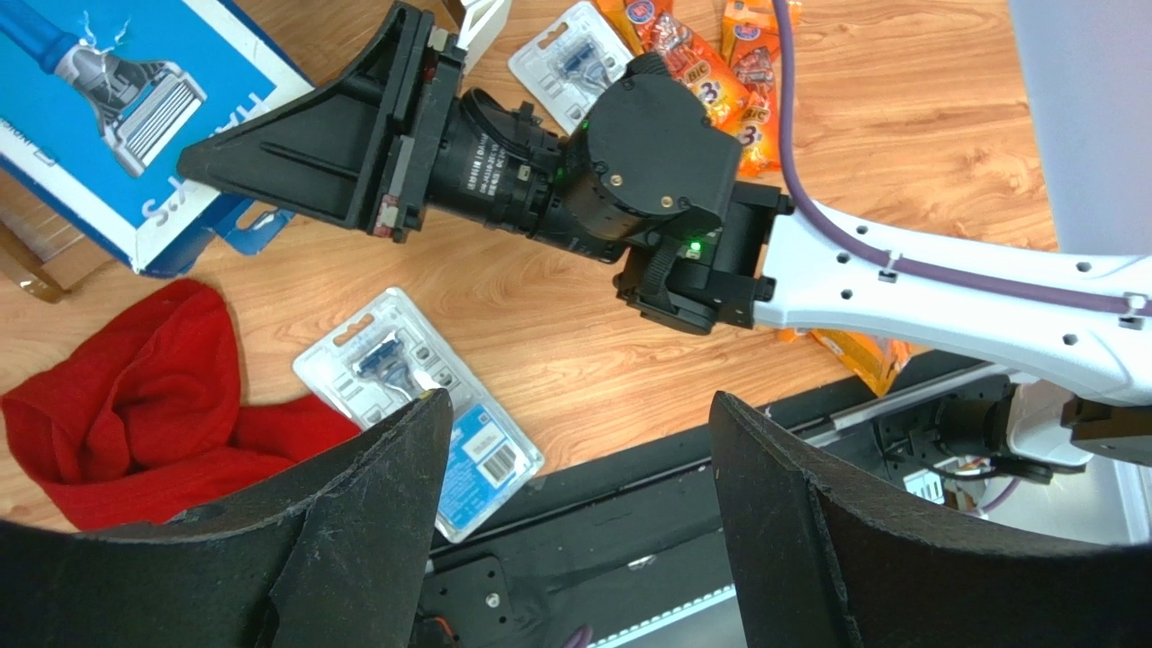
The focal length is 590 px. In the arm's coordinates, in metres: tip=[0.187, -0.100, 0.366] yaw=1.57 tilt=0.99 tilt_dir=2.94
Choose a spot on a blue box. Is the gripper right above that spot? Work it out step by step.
Blue box: at (133, 75)
Spot straight below the gripper: (457, 384)
Gap right in the picture ≈ -0.162 m
Gap up in the picture ≈ 0.137 m
Picture right, in the arm's axes = (cos(yaw), sin(yaw)) = (cos(1.57), sin(1.57)) = (0.001, 1.000)
Picture up, in the arm's axes = (-sin(yaw), cos(yaw)) = (-1.000, 0.001)
Move = gap right * picture right + gap up * picture up = -0.162 * (0.001, 1.000) + 0.137 * (-1.000, 0.001) = (-0.137, -0.162) m
Target = tip + move = (0.187, -0.100) + (-0.137, -0.162) = (0.050, -0.262) m
Distance to move = sqrt((-0.137)^2 + (-0.162)^2) = 0.212 m
Lined up (within 0.02 m)? 0.212 >= 0.02, so no
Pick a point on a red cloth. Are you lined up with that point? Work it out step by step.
Red cloth: at (138, 442)
Spot straight below the gripper: (457, 384)
Gap right in the picture ≈ -0.211 m
Gap up in the picture ≈ -0.039 m
Picture right, in the arm's axes = (cos(yaw), sin(yaw)) = (cos(1.57), sin(1.57)) = (0.001, 1.000)
Picture up, in the arm's axes = (-sin(yaw), cos(yaw)) = (-1.000, 0.001)
Move = gap right * picture right + gap up * picture up = -0.211 * (0.001, 1.000) + (-0.039) * (-1.000, 0.001) = (0.039, -0.211) m
Target = tip + move = (0.187, -0.100) + (0.039, -0.211) = (0.226, -0.311) m
Distance to move = sqrt(0.039^2 + (-0.211)^2) = 0.215 m
Lined up (within 0.02 m)? 0.215 >= 0.02, so no
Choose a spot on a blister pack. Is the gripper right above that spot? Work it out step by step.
Blister pack: at (382, 358)
Spot straight below the gripper: (457, 384)
Gap right in the picture ≈ -0.060 m
Gap up in the picture ≈ 0.021 m
Picture right, in the arm's axes = (cos(yaw), sin(yaw)) = (cos(1.57), sin(1.57)) = (0.001, 1.000)
Picture up, in the arm's axes = (-sin(yaw), cos(yaw)) = (-1.000, 0.001)
Move = gap right * picture right + gap up * picture up = -0.060 * (0.001, 1.000) + 0.021 * (-1.000, 0.001) = (-0.021, -0.060) m
Target = tip + move = (0.187, -0.100) + (-0.021, -0.060) = (0.166, -0.160) m
Distance to move = sqrt((-0.021)^2 + (-0.060)^2) = 0.064 m
Lined up (within 0.02 m)? 0.064 >= 0.02, so no
